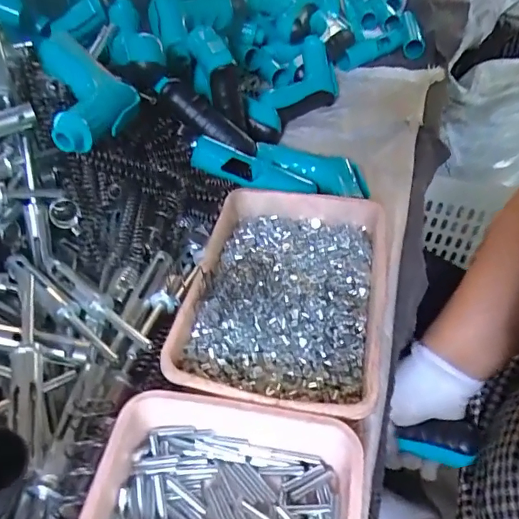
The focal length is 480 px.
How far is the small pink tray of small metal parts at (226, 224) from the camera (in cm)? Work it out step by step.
Edges: (275, 191), (277, 407)
True size ≈ 16.4 cm
Apparent size = √((277 − 275)² + (407 − 191)²) = 216 px
Distance from the camera = focal length × true size ÷ apparent size = 480 × 16.4 ÷ 216 = 36.4 cm
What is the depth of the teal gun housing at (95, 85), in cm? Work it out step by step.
Edges: (67, 34), (67, 153)
True size ≈ 10.2 cm
Apparent size = 153 − 34 = 119 px
Distance from the camera = focal length × true size ÷ apparent size = 480 × 10.2 ÷ 119 = 41.1 cm
